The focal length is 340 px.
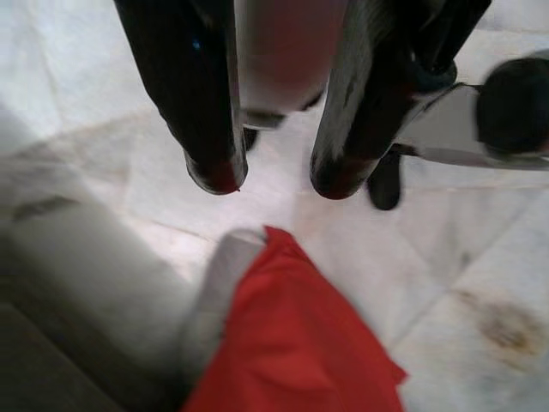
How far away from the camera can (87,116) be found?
0.57 metres

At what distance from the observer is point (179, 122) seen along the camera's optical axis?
6.4 cm

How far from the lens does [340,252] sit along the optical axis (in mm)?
628

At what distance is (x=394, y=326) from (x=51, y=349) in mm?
556

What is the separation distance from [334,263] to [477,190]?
324 mm

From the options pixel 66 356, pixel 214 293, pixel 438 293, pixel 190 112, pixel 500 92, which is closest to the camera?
pixel 190 112

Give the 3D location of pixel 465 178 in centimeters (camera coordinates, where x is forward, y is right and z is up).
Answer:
(66.7, 36.8, 5.2)

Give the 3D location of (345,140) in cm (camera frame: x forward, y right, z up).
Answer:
(7.3, 1.4, 1.4)

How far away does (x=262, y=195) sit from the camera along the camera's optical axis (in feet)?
1.99

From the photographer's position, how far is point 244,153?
92 mm

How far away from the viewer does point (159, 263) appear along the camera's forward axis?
591 mm

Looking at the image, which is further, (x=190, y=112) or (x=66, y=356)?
(x=66, y=356)

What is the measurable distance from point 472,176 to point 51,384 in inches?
28.52

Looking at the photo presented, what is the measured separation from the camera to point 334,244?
2.053ft

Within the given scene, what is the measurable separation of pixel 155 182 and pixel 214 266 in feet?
0.58

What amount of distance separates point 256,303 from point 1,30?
1.964 ft

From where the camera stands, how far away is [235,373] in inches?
13.60

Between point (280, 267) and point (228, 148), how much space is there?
0.45 meters

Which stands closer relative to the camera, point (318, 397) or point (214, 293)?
point (318, 397)

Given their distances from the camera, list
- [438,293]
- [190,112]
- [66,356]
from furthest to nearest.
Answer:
[438,293], [66,356], [190,112]

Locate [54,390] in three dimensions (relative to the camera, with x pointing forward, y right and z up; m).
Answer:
(0.294, -0.196, -0.163)

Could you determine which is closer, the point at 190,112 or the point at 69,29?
the point at 190,112

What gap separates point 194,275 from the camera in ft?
1.96
